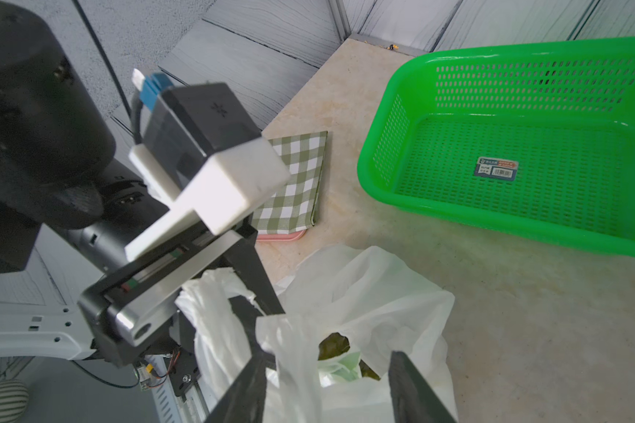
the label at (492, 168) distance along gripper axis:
12.4 inches
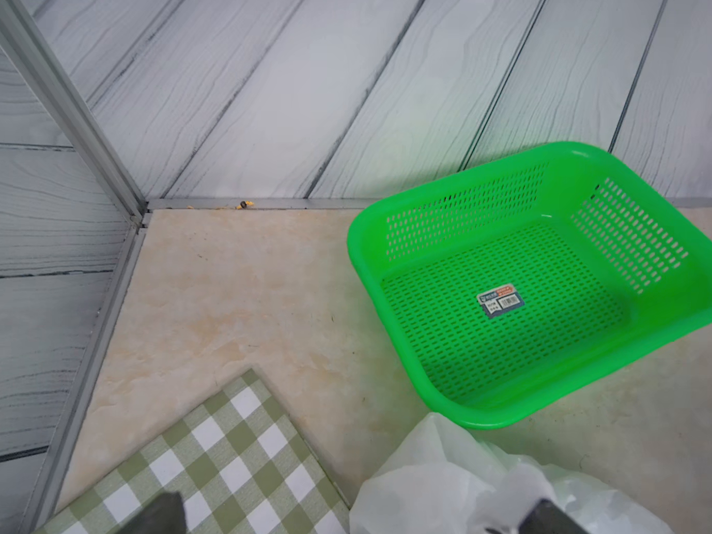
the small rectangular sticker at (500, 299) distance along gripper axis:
13.3 inches
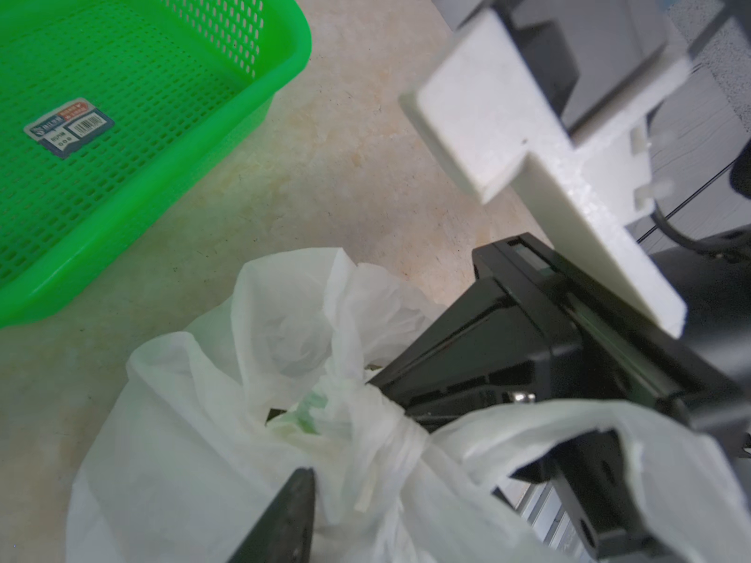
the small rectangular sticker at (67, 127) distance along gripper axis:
9.5 inches
